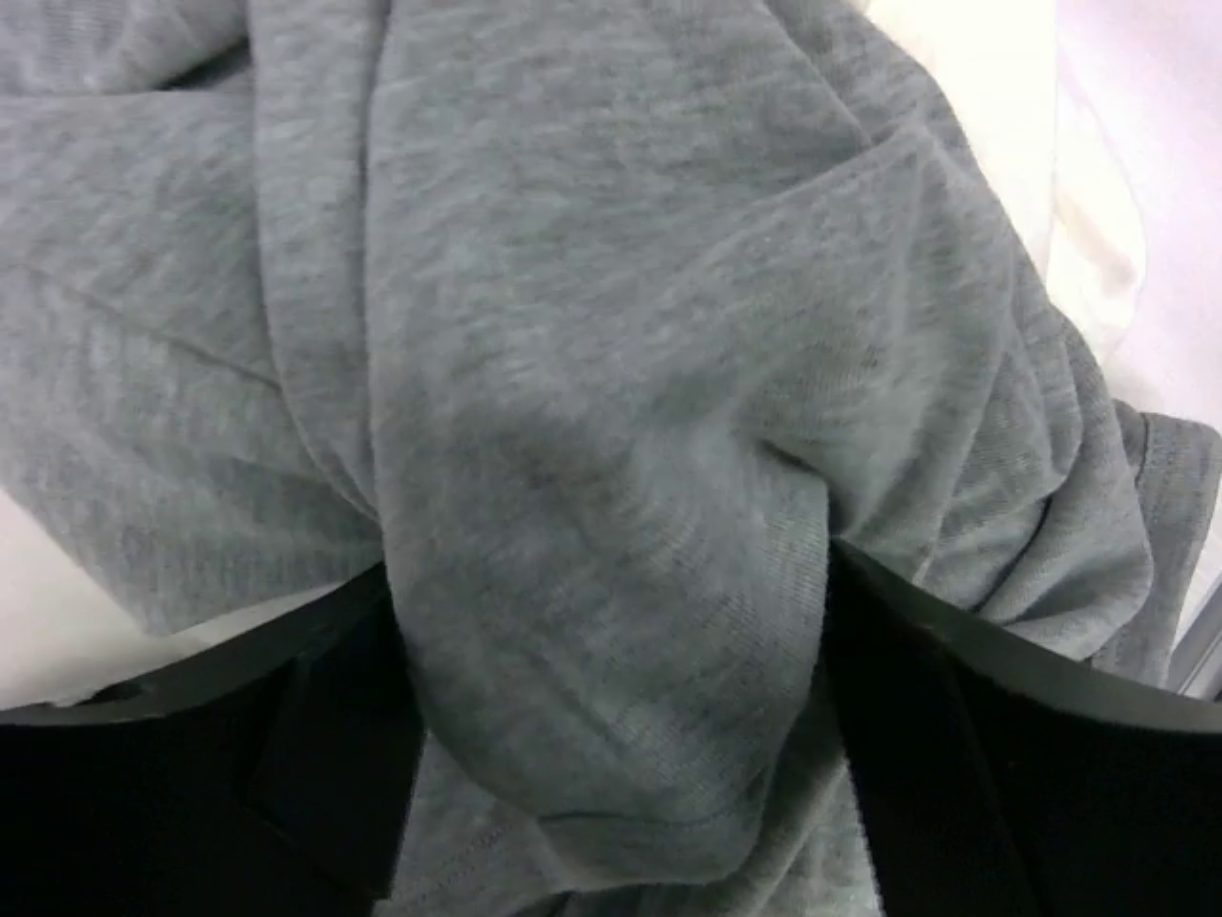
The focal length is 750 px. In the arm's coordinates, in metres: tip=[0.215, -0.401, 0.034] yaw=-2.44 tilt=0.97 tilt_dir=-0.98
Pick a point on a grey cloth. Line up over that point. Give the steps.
Grey cloth: at (583, 306)
Going straight down, the gripper lands at: (625, 555)
Gap right in the picture ~ -0.013 m
Gap up in the picture ~ 0.032 m
Picture right, in the arm's axes = (cos(yaw), sin(yaw)) = (cos(-2.44), sin(-2.44)) = (-0.764, -0.645)
Picture up, in the arm's axes = (-sin(yaw), cos(yaw)) = (0.645, -0.764)
Move = gap right * picture right + gap up * picture up = -0.013 * (-0.764, -0.645) + 0.032 * (0.645, -0.764) = (0.031, -0.016) m
New position = tip + move = (0.215, -0.401) + (0.031, -0.016) = (0.246, -0.417) m
Distance to move = sqrt(0.031**2 + (-0.016)**2) = 0.035 m
Lined up to begin with (within 0.02 m)? 0.035 >= 0.02, so no
